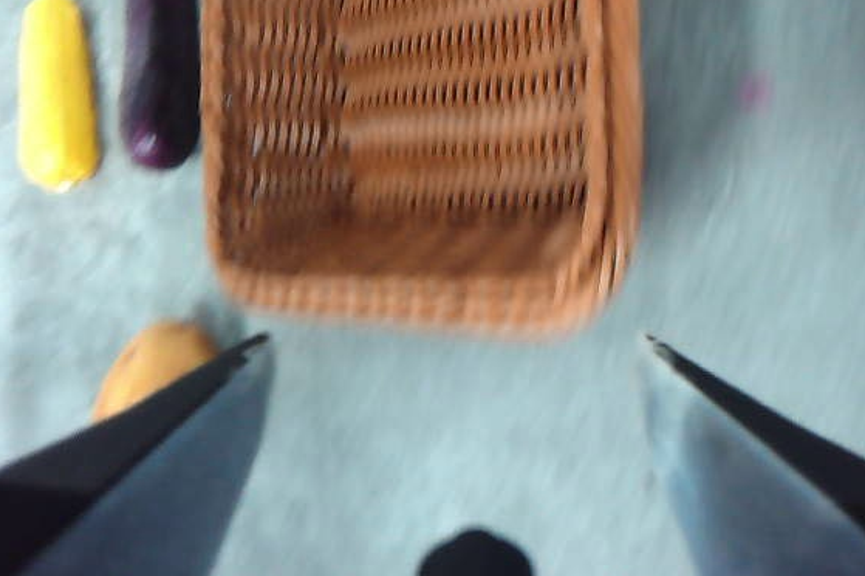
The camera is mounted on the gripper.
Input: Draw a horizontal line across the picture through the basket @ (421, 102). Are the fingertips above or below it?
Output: Below
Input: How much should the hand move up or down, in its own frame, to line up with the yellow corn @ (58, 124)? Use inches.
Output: Down: 1.4 in
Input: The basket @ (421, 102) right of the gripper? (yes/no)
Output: No
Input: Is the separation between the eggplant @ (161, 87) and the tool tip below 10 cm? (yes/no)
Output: No
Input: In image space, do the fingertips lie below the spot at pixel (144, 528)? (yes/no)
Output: No
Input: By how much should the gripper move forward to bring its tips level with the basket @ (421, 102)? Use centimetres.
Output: 18.0 cm
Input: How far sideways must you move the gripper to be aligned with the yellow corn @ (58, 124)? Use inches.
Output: Left: 10.3 in
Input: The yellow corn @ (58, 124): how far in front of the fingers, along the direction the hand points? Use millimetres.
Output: 326 mm
